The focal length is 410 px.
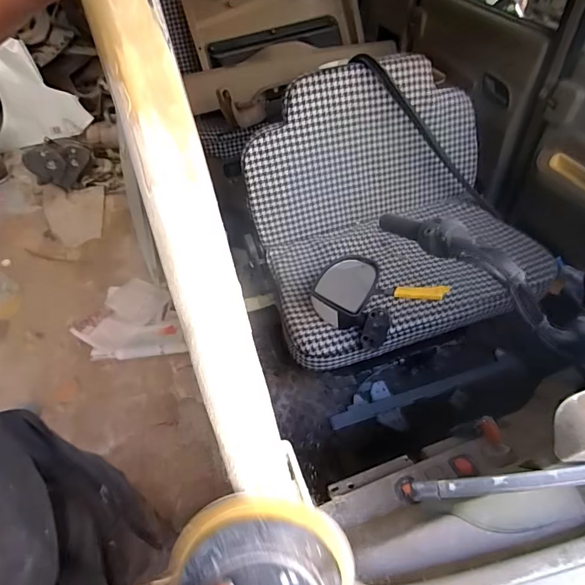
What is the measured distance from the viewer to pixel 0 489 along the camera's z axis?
0.29m

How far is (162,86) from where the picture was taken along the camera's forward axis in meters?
0.22

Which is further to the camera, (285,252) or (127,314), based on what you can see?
(127,314)

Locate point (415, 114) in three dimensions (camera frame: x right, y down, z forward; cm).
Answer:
(32.5, -46.8, 106.6)

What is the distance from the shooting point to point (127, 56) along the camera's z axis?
0.718 feet

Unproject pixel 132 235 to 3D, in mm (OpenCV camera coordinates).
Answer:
(-833, -300, 2115)

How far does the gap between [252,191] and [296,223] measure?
151 mm

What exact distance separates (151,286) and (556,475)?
5.824 ft

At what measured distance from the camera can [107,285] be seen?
6.159 feet

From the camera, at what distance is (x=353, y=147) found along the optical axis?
1.09 metres

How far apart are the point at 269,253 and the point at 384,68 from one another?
1.784ft

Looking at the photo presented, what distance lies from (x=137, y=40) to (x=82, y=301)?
184.2 cm

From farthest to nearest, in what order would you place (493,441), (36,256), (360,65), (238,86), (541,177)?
1. (36,256)
2. (238,86)
3. (541,177)
4. (360,65)
5. (493,441)

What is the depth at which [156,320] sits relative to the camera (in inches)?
70.95

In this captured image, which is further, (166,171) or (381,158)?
(381,158)

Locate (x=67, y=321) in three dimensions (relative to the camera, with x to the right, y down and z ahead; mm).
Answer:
(-967, 123, 1744)

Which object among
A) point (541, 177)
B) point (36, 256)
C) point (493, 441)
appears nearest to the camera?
point (493, 441)

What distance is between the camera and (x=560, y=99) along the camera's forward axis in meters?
1.02

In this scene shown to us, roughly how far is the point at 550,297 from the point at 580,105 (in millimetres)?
483

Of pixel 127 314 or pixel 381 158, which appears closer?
pixel 381 158

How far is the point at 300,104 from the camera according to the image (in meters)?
0.98

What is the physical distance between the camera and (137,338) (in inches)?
65.34

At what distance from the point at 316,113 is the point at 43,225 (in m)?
1.79
